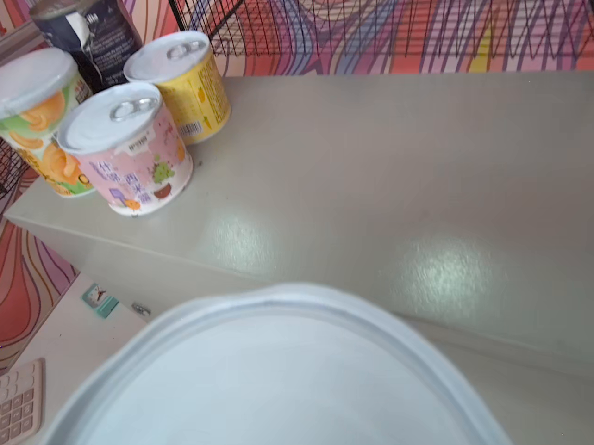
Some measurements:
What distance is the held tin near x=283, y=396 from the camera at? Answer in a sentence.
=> The depth is 80 mm.
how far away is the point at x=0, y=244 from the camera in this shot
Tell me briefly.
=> Close to 553 mm.
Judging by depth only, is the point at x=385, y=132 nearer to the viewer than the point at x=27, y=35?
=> Yes.
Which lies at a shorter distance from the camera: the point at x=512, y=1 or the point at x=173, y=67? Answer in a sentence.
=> The point at x=173, y=67 sits closer.
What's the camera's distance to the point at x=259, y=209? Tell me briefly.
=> Estimated at 216 mm.
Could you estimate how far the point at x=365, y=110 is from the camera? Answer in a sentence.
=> I'd estimate 261 mm.
